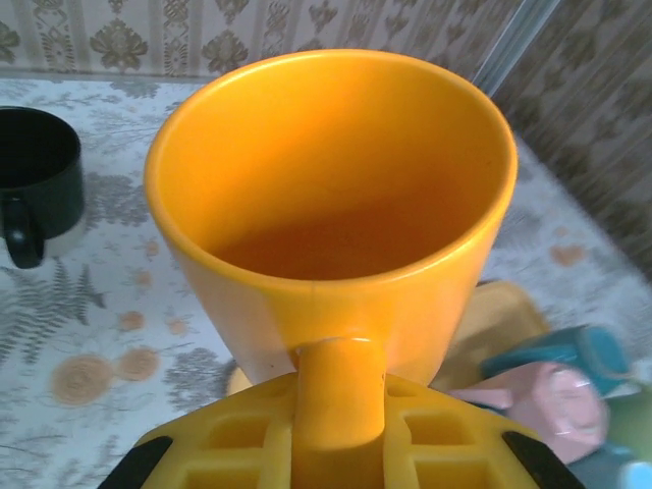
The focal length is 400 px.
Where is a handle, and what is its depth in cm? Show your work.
Pixel: (23, 234)
Endpoints: (12, 197), (33, 267)
Size in the image = sqrt((33 - 12)**2 + (267 - 197)**2) = 73 px
Physical size ~ 5.0 cm
Depth = focal length * physical size / size in the image = 400 * 5.0 / 73 = 27.4 cm
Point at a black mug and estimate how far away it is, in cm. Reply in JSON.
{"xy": [42, 183], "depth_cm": 27.8}
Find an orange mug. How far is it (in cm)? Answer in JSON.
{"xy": [329, 187], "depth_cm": 13.7}
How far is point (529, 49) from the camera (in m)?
0.783
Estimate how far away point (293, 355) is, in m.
0.081
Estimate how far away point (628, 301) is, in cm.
57.5
